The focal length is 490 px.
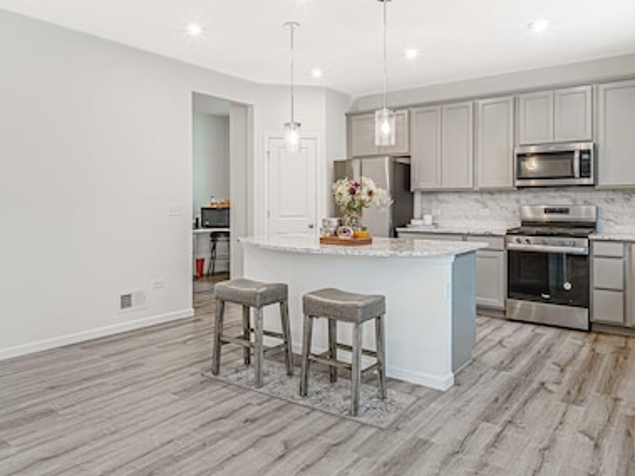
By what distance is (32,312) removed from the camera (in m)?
4.23

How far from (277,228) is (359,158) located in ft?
4.56

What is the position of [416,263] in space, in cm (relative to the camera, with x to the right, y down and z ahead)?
(69, 17, 334)

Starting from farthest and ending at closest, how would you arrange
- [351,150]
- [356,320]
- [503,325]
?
[351,150] → [503,325] → [356,320]

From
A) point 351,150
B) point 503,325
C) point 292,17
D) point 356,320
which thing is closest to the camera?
point 356,320

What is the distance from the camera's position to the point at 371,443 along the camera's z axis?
2630 millimetres

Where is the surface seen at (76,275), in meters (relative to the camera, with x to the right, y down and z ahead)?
(-2.12, 0.32, 4.48)

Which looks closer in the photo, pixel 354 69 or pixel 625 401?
pixel 625 401

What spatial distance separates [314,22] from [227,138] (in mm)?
5135

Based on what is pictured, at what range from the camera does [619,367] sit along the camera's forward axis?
3.65 metres

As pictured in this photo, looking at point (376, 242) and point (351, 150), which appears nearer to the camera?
point (376, 242)

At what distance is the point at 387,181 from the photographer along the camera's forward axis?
231 inches

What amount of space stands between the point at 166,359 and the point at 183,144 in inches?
90.9

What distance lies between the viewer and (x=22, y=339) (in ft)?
13.7

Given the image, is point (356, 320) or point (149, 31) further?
point (149, 31)

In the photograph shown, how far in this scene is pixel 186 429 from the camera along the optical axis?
2.83 metres

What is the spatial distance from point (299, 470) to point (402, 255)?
135 cm

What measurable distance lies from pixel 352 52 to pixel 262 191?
2.17 m

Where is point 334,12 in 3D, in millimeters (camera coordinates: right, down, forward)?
(140, -1798, 3751)

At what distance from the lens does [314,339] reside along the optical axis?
13.3 feet

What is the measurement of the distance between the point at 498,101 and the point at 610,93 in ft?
3.72

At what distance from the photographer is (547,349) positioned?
4.14 metres

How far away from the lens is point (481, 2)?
11.3 feet
